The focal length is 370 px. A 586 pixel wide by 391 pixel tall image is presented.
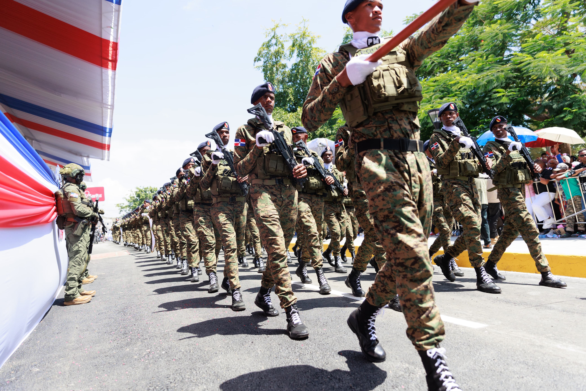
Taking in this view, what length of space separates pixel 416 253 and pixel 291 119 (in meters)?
22.4

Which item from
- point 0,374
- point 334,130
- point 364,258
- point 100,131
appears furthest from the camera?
point 334,130

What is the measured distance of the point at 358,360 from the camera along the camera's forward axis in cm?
249

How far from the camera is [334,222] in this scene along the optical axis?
7.31 metres

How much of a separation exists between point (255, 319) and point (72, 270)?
139 inches

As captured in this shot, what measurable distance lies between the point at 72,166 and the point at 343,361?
18.2 ft

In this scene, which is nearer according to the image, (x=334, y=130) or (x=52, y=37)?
(x=52, y=37)

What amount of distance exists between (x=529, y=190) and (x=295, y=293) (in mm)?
8056

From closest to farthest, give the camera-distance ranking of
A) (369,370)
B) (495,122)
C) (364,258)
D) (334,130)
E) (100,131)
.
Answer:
(369,370)
(364,258)
(495,122)
(100,131)
(334,130)

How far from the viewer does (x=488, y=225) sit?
8.87 metres

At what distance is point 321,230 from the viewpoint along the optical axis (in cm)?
763

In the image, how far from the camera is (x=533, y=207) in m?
9.51

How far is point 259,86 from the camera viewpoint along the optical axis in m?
4.10

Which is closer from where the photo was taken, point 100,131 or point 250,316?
point 250,316

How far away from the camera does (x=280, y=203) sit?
12.6 feet

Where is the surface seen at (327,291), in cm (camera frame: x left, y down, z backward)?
(-45, 124, -480)

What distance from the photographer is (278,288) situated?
333 cm

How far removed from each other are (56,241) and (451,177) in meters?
5.65

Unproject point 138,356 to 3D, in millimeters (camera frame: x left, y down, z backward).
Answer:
(1211, 1266, -2916)

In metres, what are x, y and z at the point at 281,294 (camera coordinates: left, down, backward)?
(0.11, 0.88, -3.28)

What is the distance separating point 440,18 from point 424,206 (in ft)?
3.50

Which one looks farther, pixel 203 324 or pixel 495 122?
pixel 495 122

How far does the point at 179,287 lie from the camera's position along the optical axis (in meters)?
6.38
